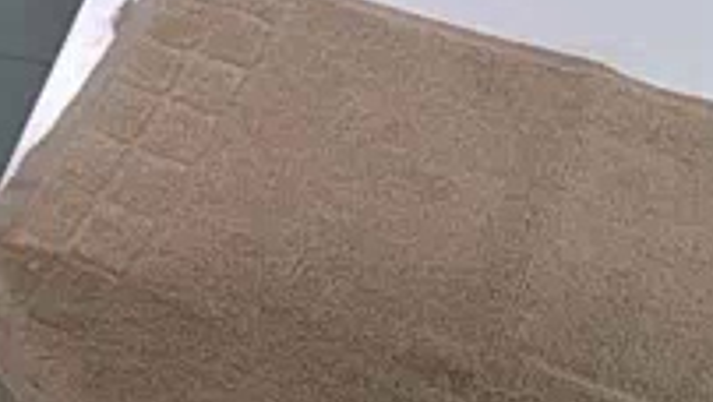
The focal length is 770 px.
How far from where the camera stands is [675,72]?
400 mm

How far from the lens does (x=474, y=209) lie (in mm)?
344

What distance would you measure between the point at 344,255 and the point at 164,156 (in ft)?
0.300

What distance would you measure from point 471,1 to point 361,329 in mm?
191

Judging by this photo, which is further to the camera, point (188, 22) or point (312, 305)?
point (188, 22)

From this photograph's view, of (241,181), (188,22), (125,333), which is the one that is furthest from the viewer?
(188,22)

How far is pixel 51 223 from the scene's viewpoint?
0.305m

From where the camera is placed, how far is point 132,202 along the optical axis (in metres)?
0.317

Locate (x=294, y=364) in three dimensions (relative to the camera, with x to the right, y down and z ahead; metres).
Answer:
(-0.024, 0.063, 0.288)

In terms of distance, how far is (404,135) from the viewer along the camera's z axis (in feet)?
1.186

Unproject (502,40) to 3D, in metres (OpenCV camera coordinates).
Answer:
(0.067, -0.076, 0.398)

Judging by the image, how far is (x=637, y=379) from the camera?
31.1cm

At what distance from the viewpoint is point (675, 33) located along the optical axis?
41.2 cm

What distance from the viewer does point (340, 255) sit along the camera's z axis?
1.057ft

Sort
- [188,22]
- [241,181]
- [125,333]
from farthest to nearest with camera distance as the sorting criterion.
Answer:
[188,22] → [241,181] → [125,333]

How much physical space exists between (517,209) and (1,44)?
4.456 ft

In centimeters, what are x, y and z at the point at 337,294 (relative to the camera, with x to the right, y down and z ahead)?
(-0.9, 3.8, 31.1)

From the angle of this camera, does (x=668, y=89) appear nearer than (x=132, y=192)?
No

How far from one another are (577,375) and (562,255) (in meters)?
0.053

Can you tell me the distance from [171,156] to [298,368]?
11.4 cm

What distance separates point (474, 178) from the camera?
35.3 cm

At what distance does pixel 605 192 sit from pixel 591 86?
0.058 m

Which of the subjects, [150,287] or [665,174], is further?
[665,174]
